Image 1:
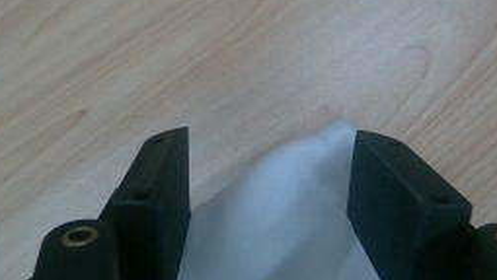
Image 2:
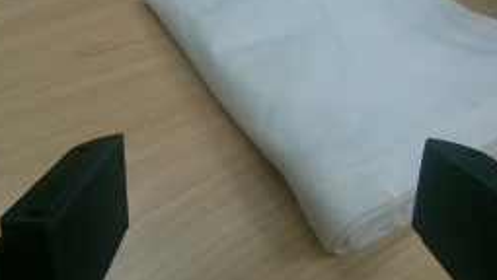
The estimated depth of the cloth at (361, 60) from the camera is 20.4 centimetres.
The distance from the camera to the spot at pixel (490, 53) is 22.6 centimetres.
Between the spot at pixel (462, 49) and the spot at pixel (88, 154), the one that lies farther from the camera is the spot at pixel (462, 49).
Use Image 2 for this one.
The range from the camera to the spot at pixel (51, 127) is 19.8 centimetres.
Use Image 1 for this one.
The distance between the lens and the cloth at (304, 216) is 12.5 centimetres.
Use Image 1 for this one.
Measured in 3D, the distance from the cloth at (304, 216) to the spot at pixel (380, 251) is 3.9 centimetres.
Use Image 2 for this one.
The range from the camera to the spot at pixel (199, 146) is 19.9 centimetres.
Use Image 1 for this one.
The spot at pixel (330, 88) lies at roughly 15.6 centimetres from the camera.
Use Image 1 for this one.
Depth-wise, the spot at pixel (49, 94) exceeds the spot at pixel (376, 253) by 7.8 centimetres.
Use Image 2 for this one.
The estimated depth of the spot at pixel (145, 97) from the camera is 21.3 centimetres.
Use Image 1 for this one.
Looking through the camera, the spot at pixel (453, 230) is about 7.2 centimetres away.
